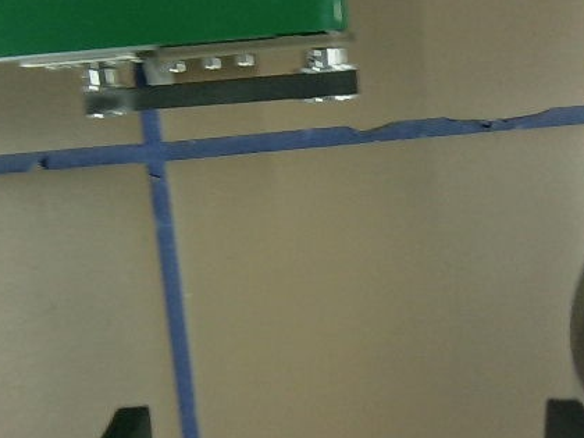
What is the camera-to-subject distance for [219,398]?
0.376m

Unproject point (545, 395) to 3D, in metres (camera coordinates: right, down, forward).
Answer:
(0.151, 0.105, 0.387)

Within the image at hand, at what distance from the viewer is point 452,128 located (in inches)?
13.63

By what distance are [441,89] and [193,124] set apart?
13.4 cm

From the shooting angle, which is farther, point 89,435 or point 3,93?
point 89,435

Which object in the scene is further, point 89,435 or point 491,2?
point 89,435

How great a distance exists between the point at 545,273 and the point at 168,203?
216 mm

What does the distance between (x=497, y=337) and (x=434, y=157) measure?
11.3cm

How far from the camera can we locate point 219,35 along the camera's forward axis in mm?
261

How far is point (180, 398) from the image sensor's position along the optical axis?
37.5 centimetres

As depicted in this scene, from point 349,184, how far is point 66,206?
0.502ft

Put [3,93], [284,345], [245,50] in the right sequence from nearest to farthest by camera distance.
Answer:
[245,50] < [3,93] < [284,345]

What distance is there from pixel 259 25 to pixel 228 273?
149 millimetres

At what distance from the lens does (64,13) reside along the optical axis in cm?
25.5

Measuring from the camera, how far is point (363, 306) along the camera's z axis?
367 mm

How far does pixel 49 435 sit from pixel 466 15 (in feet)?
1.080

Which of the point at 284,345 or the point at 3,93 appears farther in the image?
the point at 284,345

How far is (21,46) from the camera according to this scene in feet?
0.843

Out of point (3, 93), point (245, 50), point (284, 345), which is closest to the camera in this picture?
point (245, 50)

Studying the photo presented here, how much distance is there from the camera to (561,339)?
1.243 feet

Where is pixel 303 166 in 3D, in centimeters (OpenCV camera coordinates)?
(0.6, -2.9, 34.7)

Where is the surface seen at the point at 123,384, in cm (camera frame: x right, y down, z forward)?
(-9.6, 9.3, 37.1)

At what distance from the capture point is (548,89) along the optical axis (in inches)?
13.56
